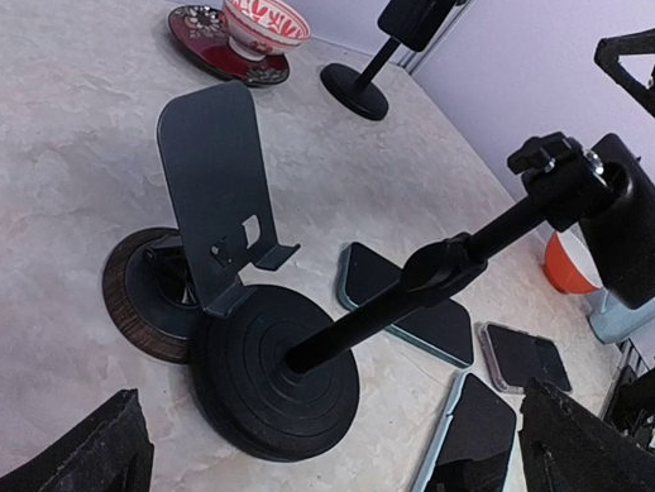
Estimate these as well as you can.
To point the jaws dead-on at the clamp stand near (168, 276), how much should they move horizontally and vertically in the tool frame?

left by 0.095 meters / down by 0.065 meters

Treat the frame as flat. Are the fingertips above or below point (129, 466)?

above

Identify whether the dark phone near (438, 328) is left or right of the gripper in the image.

right

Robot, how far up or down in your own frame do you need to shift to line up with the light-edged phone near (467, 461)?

down by 0.210 meters

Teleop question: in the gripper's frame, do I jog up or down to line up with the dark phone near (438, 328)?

down

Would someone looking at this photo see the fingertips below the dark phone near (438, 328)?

yes

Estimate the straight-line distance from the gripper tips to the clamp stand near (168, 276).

0.182 meters

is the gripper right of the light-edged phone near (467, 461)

no

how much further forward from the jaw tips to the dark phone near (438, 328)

0.220 meters

